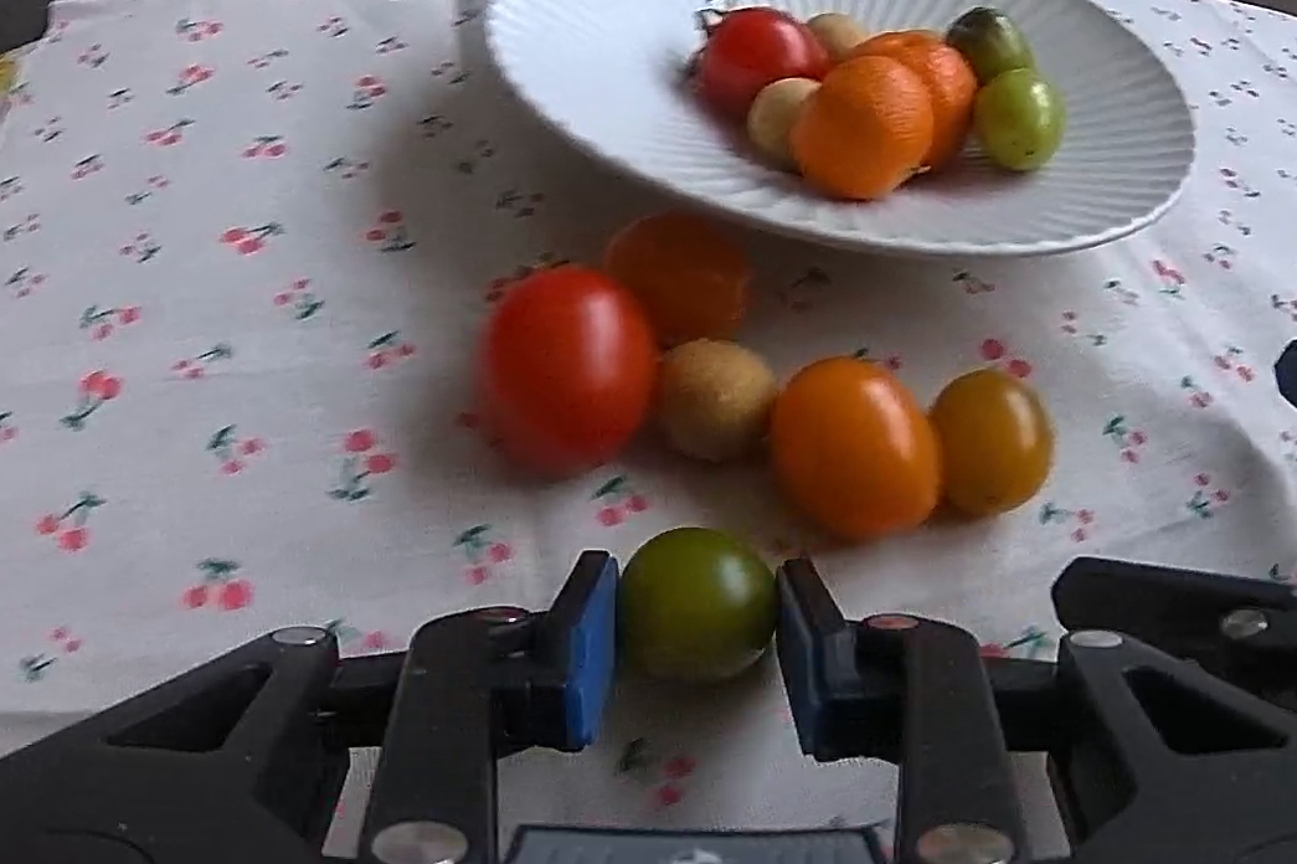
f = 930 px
Check whether the width of the small orange fruit at (863, 134) is under 1.9 centimetres. Answer: no
Planning a pinch grasp on the red tomato at (567, 348): how wide is it? Answer: Roughly 3.5 centimetres.
So which is further, the red tomato at (567, 348) or the plate at (595, 34)? Answer: The plate is further.
Compute the depth of the small orange fruit at (863, 134) in camera coordinates. Answer: Approximately 21.7 centimetres.
